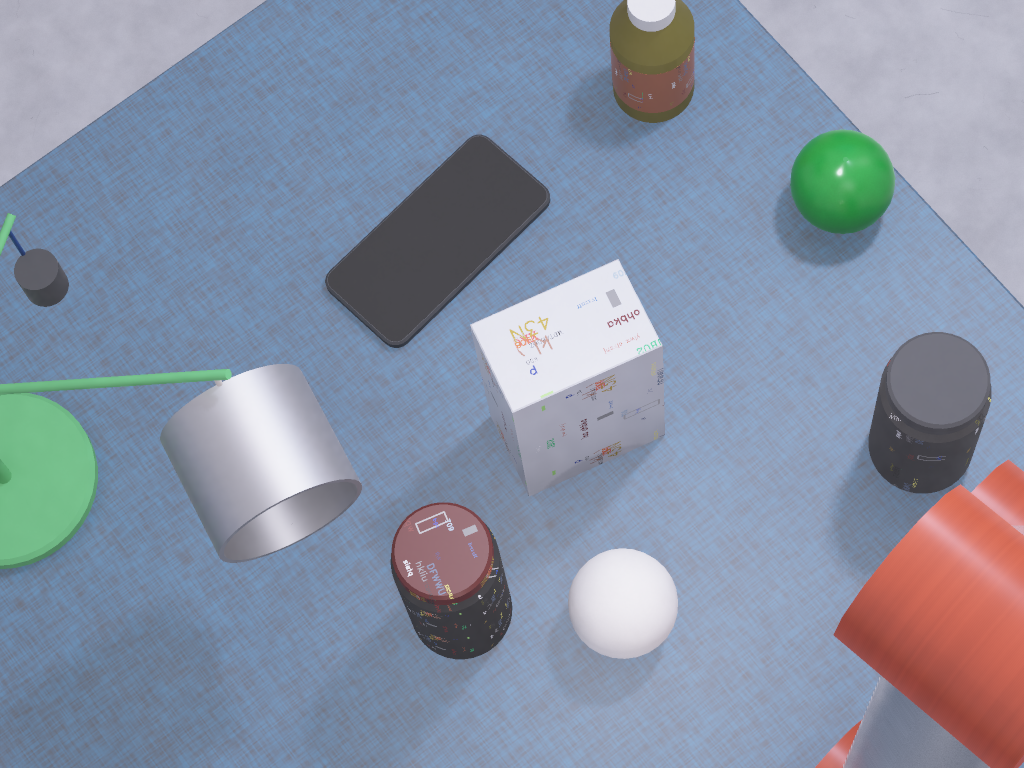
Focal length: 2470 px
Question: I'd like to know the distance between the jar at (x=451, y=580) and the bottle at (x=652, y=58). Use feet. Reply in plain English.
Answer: I get 1.2 feet.

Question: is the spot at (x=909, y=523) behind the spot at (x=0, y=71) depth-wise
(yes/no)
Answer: No.

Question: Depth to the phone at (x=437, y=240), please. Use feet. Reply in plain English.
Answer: 5.3 feet.

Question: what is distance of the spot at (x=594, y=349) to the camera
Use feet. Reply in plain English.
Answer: I'd estimate 4.7 feet.

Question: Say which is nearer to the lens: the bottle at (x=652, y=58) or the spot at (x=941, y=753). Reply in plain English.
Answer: Should be the spot at (x=941, y=753).

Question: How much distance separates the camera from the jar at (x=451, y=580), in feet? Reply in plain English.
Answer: Roughly 4.6 feet.

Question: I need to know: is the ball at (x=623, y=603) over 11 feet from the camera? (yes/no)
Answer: No.

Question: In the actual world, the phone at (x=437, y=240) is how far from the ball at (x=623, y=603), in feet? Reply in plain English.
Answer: Somewhere around 1.0 feet.

